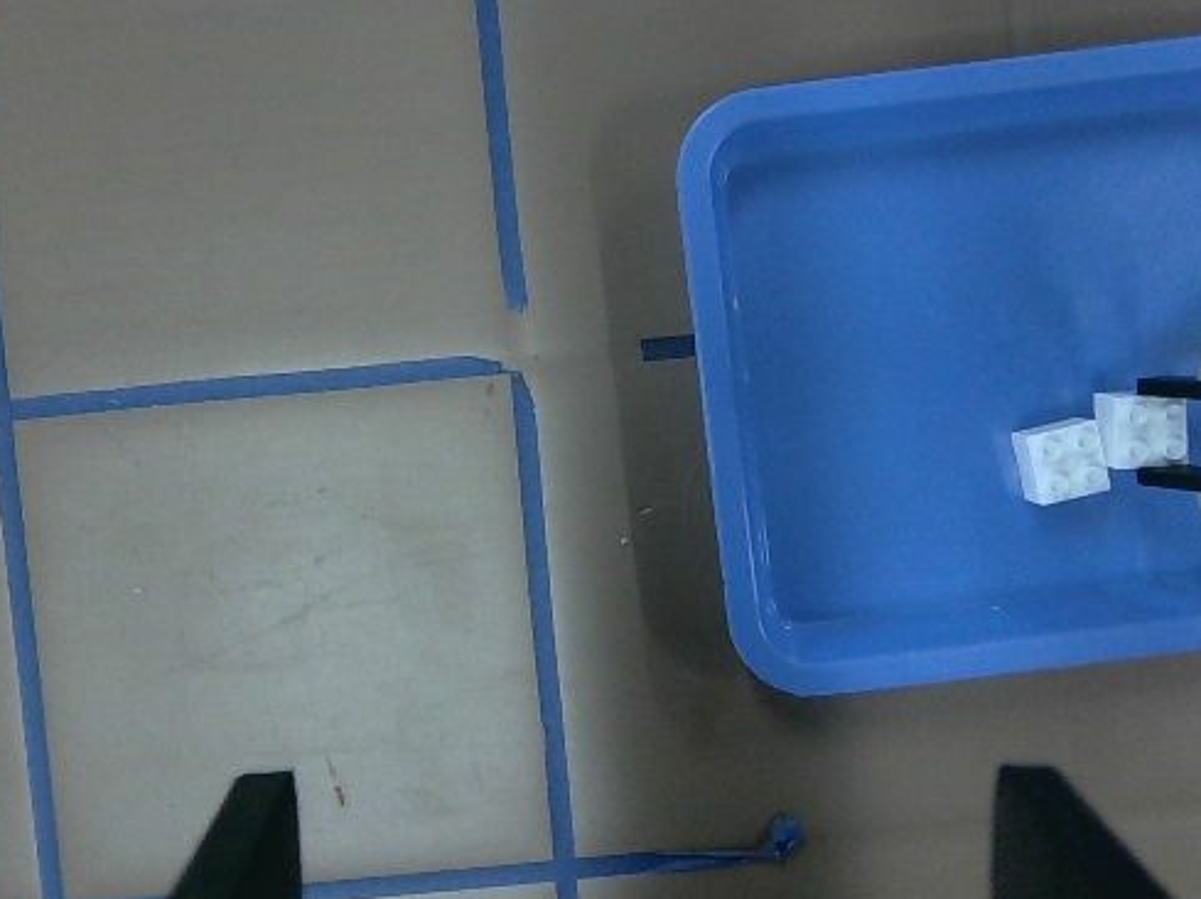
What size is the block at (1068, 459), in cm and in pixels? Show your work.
True size ≈ 3.7 cm
Edge pixels: (1020, 470), (1102, 452)
Apparent size = sqrt((1102 - 1020)^2 + (470 - 452)^2) = 84 px
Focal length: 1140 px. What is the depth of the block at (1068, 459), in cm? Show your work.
Distance = focal length * true size / apparent size = 1140 * 3.7 / 84 = 50.2 cm
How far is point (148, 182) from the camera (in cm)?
52.3
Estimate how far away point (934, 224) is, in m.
0.523
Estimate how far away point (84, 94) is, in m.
0.521
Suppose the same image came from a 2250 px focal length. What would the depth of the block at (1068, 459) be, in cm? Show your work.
Distance = focal length * true size / apparent size = 2250 * 3.7 / 84 = 99.1 cm
